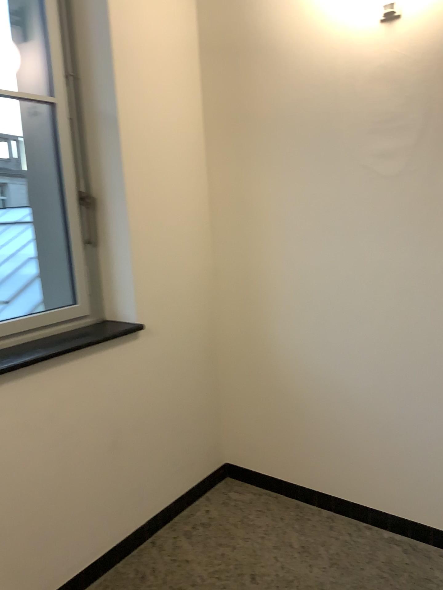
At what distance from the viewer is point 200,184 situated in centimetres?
272

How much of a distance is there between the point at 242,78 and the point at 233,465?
7.19 ft

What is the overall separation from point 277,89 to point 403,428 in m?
1.72

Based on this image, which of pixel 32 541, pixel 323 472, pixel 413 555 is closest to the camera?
pixel 32 541

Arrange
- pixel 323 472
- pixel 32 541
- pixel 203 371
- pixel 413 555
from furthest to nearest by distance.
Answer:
1. pixel 203 371
2. pixel 323 472
3. pixel 413 555
4. pixel 32 541

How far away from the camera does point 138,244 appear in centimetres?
234

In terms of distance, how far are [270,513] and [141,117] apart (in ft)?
6.94

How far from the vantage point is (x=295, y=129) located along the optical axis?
2.36 metres

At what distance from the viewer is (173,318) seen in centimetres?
260

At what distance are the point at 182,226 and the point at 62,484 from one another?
1.36 metres

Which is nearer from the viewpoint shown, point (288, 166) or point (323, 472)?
point (288, 166)

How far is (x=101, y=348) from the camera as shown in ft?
7.15

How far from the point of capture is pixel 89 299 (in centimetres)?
240

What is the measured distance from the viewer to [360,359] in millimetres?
2367

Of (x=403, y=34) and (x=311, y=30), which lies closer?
(x=403, y=34)

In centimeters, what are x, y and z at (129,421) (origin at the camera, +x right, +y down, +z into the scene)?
(-44, 64, 235)

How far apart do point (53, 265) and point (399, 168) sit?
67.3 inches

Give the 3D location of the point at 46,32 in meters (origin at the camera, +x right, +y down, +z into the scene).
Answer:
(-0.77, -1.14, 2.18)

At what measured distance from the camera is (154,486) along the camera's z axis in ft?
8.32

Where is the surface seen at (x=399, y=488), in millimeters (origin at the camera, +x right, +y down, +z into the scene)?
(857, 961, 2357)

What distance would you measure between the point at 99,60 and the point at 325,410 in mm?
2000

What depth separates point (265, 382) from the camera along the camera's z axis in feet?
8.94

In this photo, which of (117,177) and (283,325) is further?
(283,325)
